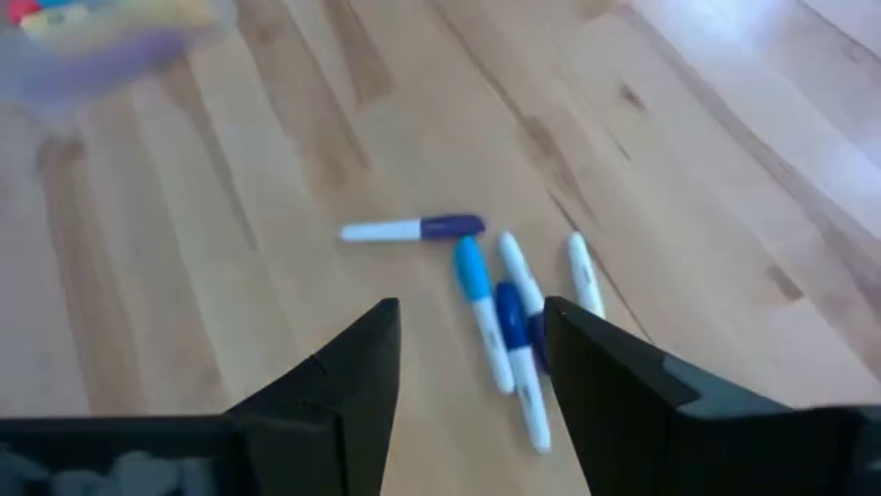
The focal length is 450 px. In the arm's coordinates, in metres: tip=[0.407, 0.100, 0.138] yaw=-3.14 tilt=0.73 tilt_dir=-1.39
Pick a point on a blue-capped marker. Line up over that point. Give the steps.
Blue-capped marker: pixel (472, 274)
Where the gripper would land: (497, 373)
Offset right in the image ≈ -0.012 m
Offset up in the image ≈ 0.054 m
Image right, in the arm's axes = (cos(yaw), sin(yaw)) = (cos(-3.14), sin(-3.14)) = (-1.000, -0.002)
Image up, in the arm's axes = (-sin(yaw), cos(yaw)) = (0.002, -1.000)
Move = offset right · image right + offset up · image up = -0.012 · (-1.000, -0.002) + 0.054 · (0.002, -1.000) = (0.012, -0.054) m
Goal = tip + move = (0.407, 0.100) + (0.012, -0.054) = (0.419, 0.046) m
Length of the move = √(0.012² + (-0.054)²) = 0.055 m
Already lined up (within 0.02 m)? 0.055 ≥ 0.02, so no
